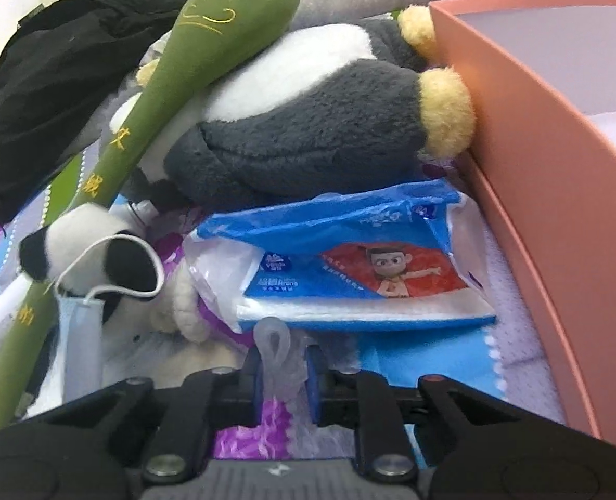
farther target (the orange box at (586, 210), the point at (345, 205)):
the point at (345, 205)
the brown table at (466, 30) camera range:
no brown table in view
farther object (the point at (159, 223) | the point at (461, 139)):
the point at (159, 223)
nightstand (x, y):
not in view
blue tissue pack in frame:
true
